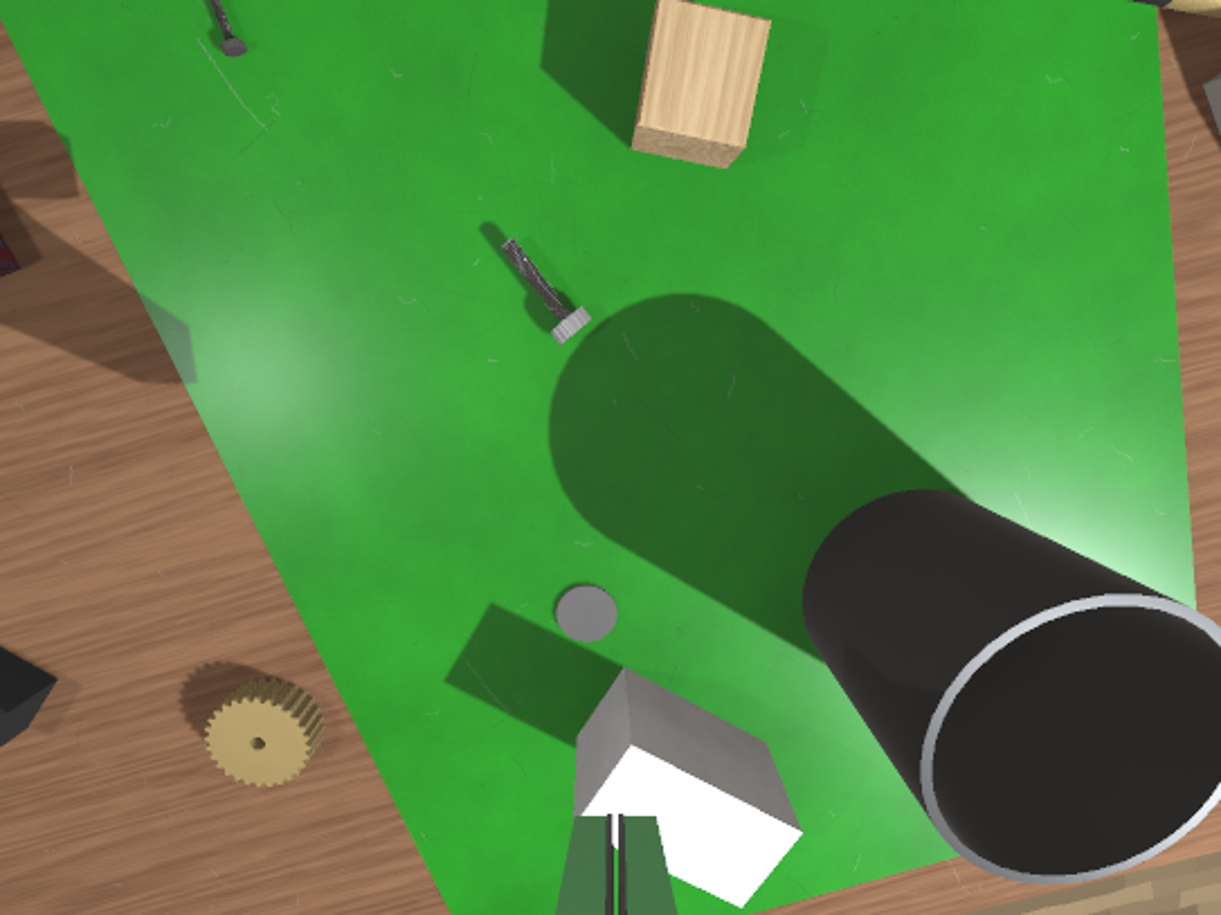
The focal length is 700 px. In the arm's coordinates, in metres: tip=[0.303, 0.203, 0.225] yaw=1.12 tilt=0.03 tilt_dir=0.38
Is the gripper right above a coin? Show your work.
Coin: at (585, 612)
Spot straight below the gripper: (605, 592)
Gap right in the image ≈ -0.008 m
Gap up in the image ≈ -0.008 m
Image right, in the arm's axes = (cos(yaw), sin(yaw)) = (cos(1.12), sin(1.12)) = (0.436, 0.900)
Image up, in the arm's axes = (-sin(yaw), cos(yaw)) = (-0.900, 0.436)
Move = gap right × image right + gap up × image up = -0.008 × (0.436, 0.900) + (-0.008) × (-0.900, 0.436) = (0.004, -0.011) m
Target = tip + move = (0.303, 0.203) + (0.004, -0.011) = (0.307, 0.192) m
Length of the move = √(0.004² + (-0.011)²) = 0.012 m
Lined up (within 0.02 m)? 0.012 < 0.02, so yes
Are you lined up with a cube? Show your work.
Cube: at (700, 82)
Spot straight below the gripper: (605, 592)
Gap right in the image ≈ 0.029 m
Gap up in the image ≈ 0.170 m
Image right, in the arm's axes = (cos(yaw), sin(yaw)) = (cos(1.12), sin(1.12)) = (0.436, 0.900)
Image up, in the arm's axes = (-sin(yaw), cos(yaw)) = (-0.900, 0.436)
Move = gap right × image right + gap up × image up = 0.029 × (0.436, 0.900) + 0.170 × (-0.900, 0.436) = (-0.140, 0.100) m
Target = tip + move = (0.303, 0.203) + (-0.140, 0.100) = (0.163, 0.303) m
Length of the move = √((-0.140)² + 0.100²) = 0.172 m
Lined up (within 0.02 m)? 0.172 ≥ 0.02, so no
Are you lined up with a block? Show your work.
Block: at (686, 785)
Spot straight below the gripper: (605, 592)
Gap right in the image ≈ 0.027 m
Gap up in the image ≈ -0.051 m
Image right, in the arm's axes = (cos(yaw), sin(yaw)) = (cos(1.12), sin(1.12)) = (0.436, 0.900)
Image up, in the arm's axes = (-sin(yaw), cos(yaw)) = (-0.900, 0.436)
Move = gap right × image right + gap up × image up = 0.027 × (0.436, 0.900) + (-0.051) × (-0.900, 0.436) = (0.058, 0.002) m
Target = tip + move = (0.303, 0.203) + (0.058, 0.002) = (0.361, 0.205) m
Length of the move = √(0.058² + 0.002²) = 0.058 m
Lined up (within 0.02 m)? 0.058 ≥ 0.02, so no
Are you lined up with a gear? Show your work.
Gear: at (264, 731)
Spot straight below the gripper: (605, 592)
Gap right in the image ≈ -0.138 m
Gap up in the image ≈ -0.051 m
Image right, in the arm's axes = (cos(yaw), sin(yaw)) = (cos(1.12), sin(1.12)) = (0.436, 0.900)
Image up, in the arm's axes = (-sin(yaw), cos(yaw)) = (-0.900, 0.436)
Move = gap right × image right + gap up × image up = -0.138 × (0.436, 0.900) + (-0.051) × (-0.900, 0.436) = (-0.014, -0.146) m
Target = tip + move = (0.303, 0.203) + (-0.014, -0.146) = (0.289, 0.057) m
Length of the move = √((-0.014)² + (-0.146)²) = 0.147 m
Lined up (within 0.02 m)? 0.147 ≥ 0.02, so no
